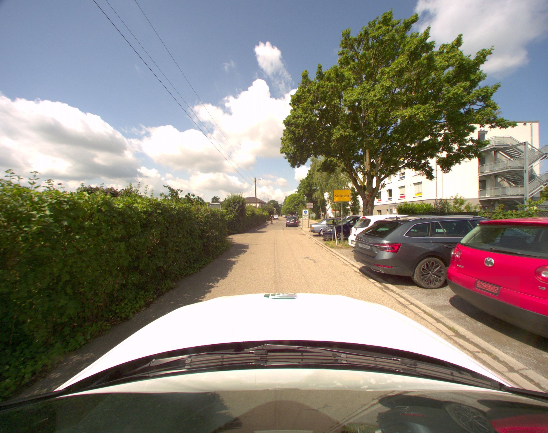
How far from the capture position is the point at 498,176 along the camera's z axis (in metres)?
23.6

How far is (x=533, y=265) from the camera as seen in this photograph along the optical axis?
2.22 metres

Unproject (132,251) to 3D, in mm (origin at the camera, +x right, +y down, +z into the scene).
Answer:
(-2551, 623, 3598)

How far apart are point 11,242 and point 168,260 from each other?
267cm

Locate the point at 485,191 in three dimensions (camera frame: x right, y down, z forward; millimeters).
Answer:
(23872, -2702, 23564)

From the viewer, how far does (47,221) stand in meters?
2.23

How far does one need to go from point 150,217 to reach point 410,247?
5323 millimetres

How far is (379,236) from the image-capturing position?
459 centimetres

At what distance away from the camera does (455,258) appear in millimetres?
3138

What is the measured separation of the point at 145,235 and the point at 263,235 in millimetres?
12718

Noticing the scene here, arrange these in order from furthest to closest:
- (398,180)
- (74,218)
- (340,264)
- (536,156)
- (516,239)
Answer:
(398,180) > (536,156) > (340,264) > (516,239) > (74,218)

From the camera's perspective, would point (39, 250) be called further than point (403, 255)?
No

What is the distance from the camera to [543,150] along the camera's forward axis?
21.1 metres

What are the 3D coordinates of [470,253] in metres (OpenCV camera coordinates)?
(2.71, 0.53, 2.88)

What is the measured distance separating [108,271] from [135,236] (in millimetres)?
902

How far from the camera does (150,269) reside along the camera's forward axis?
158 inches

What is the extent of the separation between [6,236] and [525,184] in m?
33.9

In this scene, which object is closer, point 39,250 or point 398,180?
point 39,250

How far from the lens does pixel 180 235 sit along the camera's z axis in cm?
513

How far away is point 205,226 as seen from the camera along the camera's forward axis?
747cm

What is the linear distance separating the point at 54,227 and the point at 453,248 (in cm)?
535

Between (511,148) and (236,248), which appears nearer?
(236,248)

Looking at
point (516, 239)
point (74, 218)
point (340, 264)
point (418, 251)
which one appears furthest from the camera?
point (340, 264)
